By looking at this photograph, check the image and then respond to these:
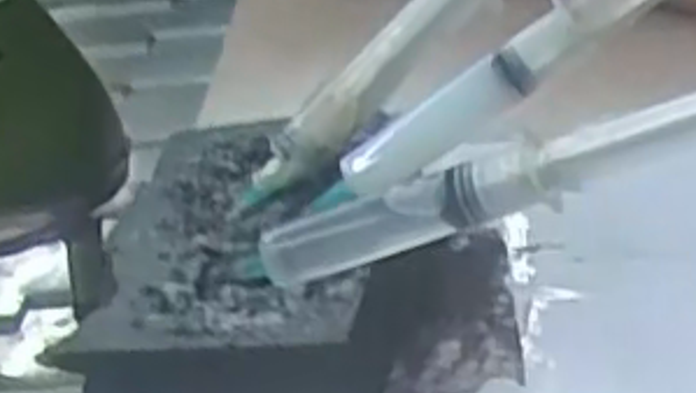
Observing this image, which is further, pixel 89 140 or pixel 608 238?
pixel 89 140

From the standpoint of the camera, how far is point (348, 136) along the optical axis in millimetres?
401

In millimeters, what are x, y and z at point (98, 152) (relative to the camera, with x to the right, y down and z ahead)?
(-89, -16, 481)

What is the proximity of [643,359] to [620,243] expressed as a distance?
5.4 cm

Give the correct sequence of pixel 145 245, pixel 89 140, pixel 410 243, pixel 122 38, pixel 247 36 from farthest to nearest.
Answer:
pixel 122 38 → pixel 247 36 → pixel 89 140 → pixel 145 245 → pixel 410 243

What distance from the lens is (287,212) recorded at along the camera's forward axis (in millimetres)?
393

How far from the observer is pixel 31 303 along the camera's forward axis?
54.4 cm

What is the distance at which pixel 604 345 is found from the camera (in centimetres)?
37.0

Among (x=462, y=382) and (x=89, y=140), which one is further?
(x=89, y=140)

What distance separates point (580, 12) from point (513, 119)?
3.6 centimetres

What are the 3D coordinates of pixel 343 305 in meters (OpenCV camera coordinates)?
(-0.001, 0.029, 0.345)

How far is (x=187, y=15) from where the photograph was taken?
0.788 meters

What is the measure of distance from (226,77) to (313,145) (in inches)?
8.38

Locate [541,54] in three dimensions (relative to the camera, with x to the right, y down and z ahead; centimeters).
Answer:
(5.3, -3.9, 35.9)

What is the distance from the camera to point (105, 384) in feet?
1.144

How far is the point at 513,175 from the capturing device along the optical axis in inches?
12.96

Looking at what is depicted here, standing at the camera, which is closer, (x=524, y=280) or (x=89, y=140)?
(x=524, y=280)

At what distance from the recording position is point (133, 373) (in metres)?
0.346

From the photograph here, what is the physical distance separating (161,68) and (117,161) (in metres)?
0.243

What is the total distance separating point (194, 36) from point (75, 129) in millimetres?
291

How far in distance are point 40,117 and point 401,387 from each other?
182 mm

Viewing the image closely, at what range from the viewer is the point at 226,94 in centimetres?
60.2

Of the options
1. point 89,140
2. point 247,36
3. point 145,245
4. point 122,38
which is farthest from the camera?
point 122,38
